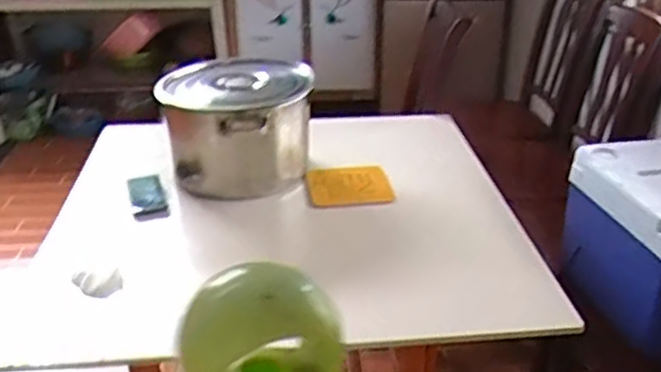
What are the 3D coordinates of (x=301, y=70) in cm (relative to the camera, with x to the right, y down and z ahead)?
(-7.3, -29.2, 176.4)

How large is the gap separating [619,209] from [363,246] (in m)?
0.566

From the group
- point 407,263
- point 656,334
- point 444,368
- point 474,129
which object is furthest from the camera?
point 474,129

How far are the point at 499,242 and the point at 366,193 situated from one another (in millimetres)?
324

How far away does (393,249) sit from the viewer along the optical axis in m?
1.588

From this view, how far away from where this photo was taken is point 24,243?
273.5 centimetres

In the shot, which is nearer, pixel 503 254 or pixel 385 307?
pixel 503 254

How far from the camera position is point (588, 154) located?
155.6 cm

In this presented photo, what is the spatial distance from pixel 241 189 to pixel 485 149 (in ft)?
3.698

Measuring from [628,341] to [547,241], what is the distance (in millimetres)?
598

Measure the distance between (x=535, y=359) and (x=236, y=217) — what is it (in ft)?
2.914

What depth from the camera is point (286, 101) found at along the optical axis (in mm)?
1669

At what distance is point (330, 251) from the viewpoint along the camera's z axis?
165.8 centimetres

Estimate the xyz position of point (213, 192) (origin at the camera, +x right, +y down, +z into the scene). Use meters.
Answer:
(-0.277, 0.015, 1.656)

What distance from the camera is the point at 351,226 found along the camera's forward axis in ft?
5.301

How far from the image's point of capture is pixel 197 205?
1.629 m

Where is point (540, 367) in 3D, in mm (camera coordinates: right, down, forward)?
(563, 485, 1857)

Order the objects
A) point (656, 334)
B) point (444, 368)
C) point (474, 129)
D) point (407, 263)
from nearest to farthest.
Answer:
point (656, 334) < point (407, 263) < point (444, 368) < point (474, 129)

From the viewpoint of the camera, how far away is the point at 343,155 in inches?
73.57

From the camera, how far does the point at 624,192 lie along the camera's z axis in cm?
140.1

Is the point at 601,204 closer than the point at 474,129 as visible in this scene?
Yes

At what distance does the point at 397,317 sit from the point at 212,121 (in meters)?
0.625

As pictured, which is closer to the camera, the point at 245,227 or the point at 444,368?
the point at 245,227
